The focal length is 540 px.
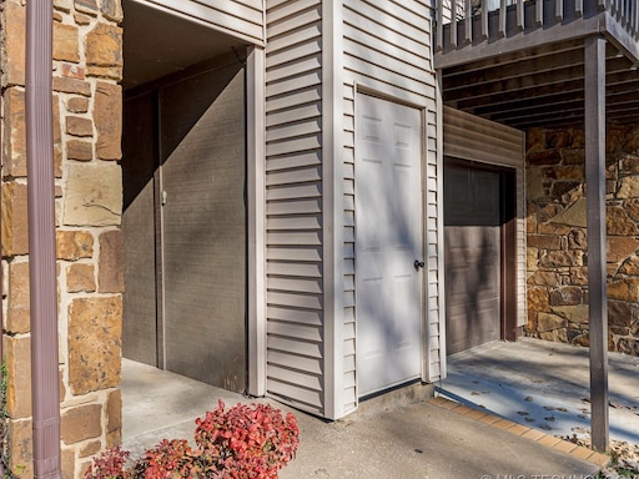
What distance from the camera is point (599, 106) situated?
3.16m

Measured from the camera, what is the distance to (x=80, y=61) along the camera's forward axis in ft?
7.66

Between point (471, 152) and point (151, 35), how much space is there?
319cm

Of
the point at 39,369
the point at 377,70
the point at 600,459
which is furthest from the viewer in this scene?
the point at 377,70

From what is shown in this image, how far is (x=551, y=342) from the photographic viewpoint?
234 inches

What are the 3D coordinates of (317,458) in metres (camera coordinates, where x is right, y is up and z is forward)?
(-0.01, -1.13, 2.79)

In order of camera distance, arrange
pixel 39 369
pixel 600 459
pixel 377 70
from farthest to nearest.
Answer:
pixel 377 70 → pixel 600 459 → pixel 39 369

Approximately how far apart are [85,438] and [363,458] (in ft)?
4.49

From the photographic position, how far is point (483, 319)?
5796mm

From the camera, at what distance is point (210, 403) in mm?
3448

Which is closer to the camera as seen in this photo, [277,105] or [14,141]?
[14,141]

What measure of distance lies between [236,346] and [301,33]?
2075 mm

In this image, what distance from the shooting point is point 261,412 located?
6.29 feet

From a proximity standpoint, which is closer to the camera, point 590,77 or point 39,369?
point 39,369

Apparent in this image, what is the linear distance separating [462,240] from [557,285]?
4.44 ft

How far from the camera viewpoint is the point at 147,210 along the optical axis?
432 centimetres

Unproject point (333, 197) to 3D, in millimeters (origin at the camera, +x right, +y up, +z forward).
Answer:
(83, 244, 3133)

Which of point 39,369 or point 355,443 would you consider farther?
point 355,443

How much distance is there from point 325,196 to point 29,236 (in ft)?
5.25

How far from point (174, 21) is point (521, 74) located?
2.46m

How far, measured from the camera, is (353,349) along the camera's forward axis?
3298mm

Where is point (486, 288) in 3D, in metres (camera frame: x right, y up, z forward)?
(1.79, -0.53, 5.82)

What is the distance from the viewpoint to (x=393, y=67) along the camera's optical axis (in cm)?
362
